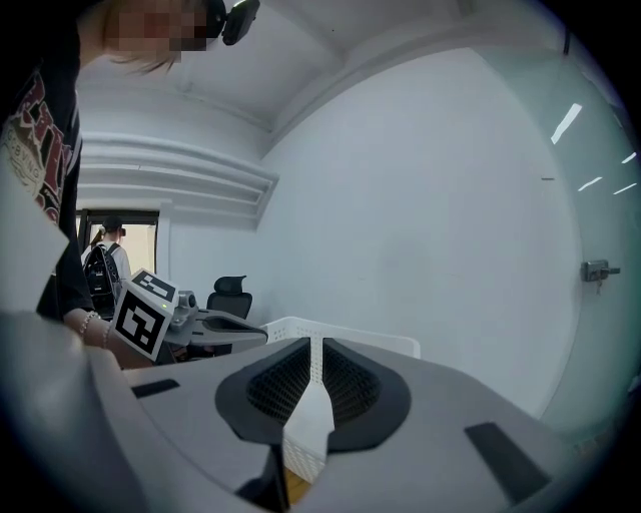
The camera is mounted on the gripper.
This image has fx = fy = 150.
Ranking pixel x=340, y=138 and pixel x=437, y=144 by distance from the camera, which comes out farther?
pixel x=340, y=138

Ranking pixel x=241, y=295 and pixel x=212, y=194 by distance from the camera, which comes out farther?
pixel x=212, y=194

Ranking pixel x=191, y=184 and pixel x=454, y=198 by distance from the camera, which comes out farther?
pixel x=191, y=184

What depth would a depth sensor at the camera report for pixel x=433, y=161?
0.563 metres

